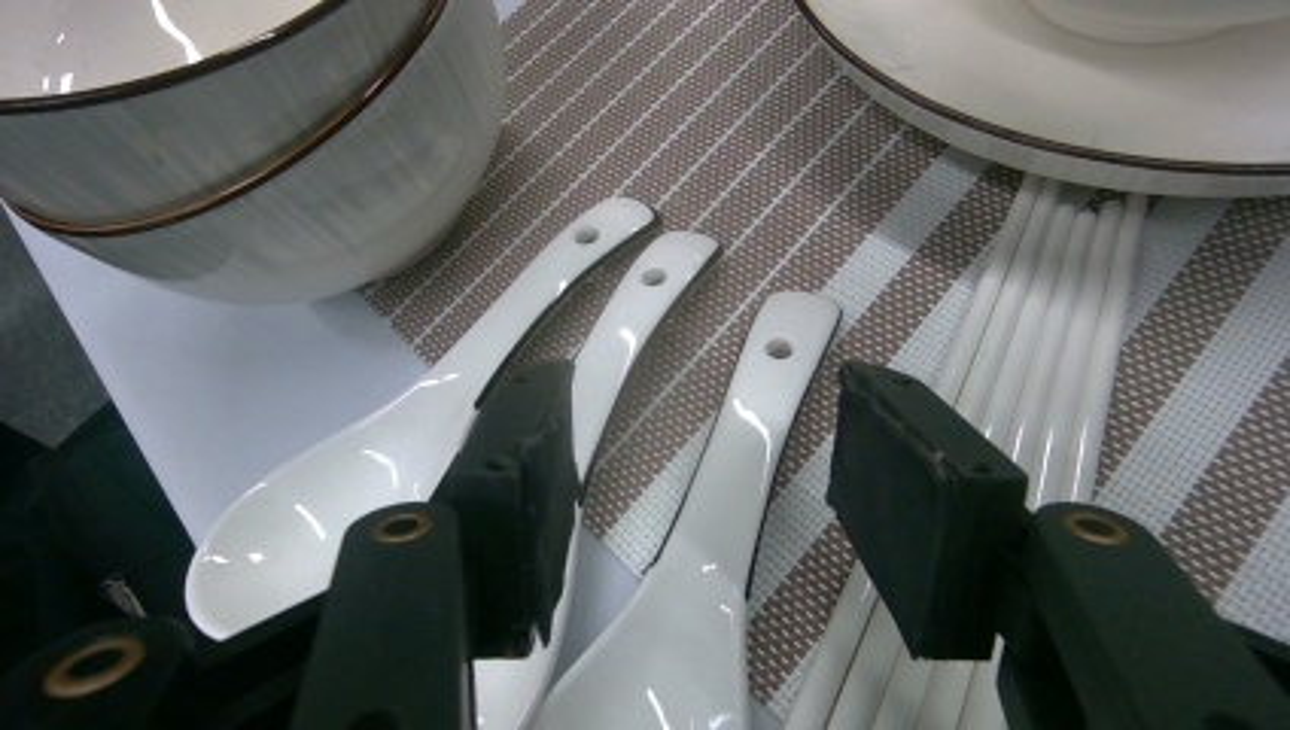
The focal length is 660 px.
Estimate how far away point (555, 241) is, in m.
0.164
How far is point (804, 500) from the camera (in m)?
0.135
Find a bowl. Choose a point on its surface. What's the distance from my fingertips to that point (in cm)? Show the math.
Where the fingertips would meet: at (696, 404), depth ≈ 11.2 cm
Bowl: at (339, 214), depth ≈ 13.3 cm
Forward = object depth - fingertip depth = 13.3 - 11.2 = 2.1 cm
Right of the fingertips ≈ -7.0 cm
Down from the fingertips ≈ -3.7 cm
Total distance = sqrt(forward^2 + right^2 + down^2) = sqrt(2.1^2 + (-7.0)^2 + (-3.7)^2) = 8.2 cm
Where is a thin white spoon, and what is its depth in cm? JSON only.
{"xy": [512, 679], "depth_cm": 12.3}
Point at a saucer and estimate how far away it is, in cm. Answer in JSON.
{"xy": [1139, 117], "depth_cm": 14.5}
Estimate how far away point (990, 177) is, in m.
0.156
